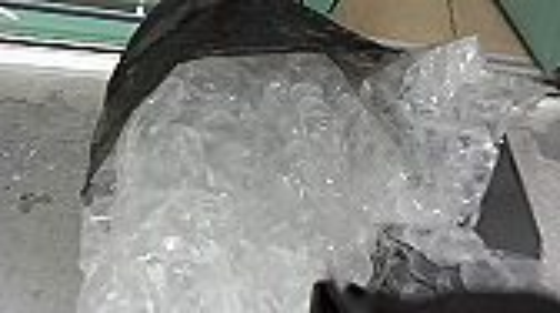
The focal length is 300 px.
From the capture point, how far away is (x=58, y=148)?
0.656 metres

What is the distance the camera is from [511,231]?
556mm

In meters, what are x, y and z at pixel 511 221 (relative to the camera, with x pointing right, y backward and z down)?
(0.442, -0.576, 0.123)

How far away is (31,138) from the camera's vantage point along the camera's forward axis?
656 mm

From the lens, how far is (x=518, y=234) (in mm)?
552

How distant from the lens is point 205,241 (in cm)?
13.0

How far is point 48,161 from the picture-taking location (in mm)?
643

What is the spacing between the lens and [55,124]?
67.5cm

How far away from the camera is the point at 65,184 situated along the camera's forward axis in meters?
0.631

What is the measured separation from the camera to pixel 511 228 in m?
0.562
